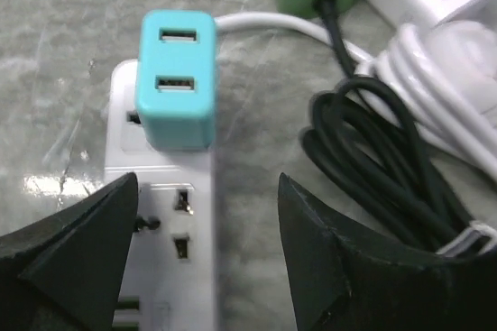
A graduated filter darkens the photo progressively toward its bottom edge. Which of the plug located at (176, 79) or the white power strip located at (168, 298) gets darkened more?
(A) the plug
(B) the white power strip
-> (B)
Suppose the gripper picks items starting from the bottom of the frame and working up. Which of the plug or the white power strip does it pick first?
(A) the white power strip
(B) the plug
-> (A)
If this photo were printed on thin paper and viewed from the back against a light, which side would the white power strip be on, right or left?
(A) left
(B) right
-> (B)
